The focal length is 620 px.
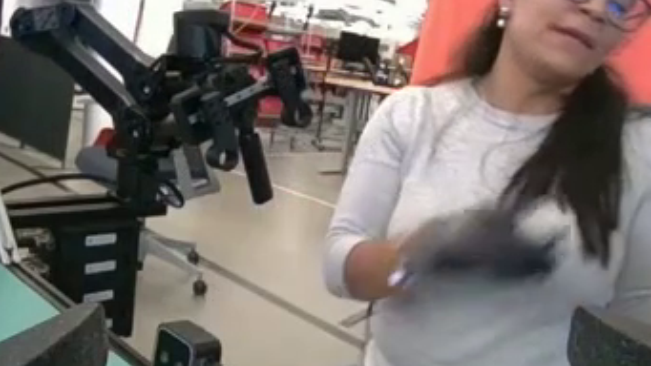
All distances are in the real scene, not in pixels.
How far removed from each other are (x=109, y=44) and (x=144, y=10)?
120.12 inches

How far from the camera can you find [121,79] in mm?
875

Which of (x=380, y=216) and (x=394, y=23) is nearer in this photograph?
(x=380, y=216)

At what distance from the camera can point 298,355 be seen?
1972mm

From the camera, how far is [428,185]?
719 mm

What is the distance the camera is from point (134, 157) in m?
0.869

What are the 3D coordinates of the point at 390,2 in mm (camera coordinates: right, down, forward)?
(375, -1066, 3780)

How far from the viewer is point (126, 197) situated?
0.873m

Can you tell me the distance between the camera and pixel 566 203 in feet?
2.167

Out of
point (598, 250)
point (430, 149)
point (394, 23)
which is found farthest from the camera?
point (394, 23)

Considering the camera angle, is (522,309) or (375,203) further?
(375,203)

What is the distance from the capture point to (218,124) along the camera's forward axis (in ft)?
2.430

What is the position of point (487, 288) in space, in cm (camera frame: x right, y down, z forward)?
(17.3, 11.4, 67.0)

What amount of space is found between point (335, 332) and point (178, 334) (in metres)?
1.817

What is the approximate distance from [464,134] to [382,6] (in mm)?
3221

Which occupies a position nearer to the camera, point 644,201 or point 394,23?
point 644,201

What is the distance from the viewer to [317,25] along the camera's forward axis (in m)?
3.833

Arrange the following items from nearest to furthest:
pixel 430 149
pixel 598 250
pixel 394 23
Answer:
1. pixel 598 250
2. pixel 430 149
3. pixel 394 23

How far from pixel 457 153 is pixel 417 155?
4.7cm

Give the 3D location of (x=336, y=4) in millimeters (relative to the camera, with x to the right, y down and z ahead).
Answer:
(59, -1067, 3802)

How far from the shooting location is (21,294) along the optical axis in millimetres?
554

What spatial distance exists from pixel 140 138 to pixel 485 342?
0.528 m

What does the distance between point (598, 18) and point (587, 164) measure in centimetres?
14.8
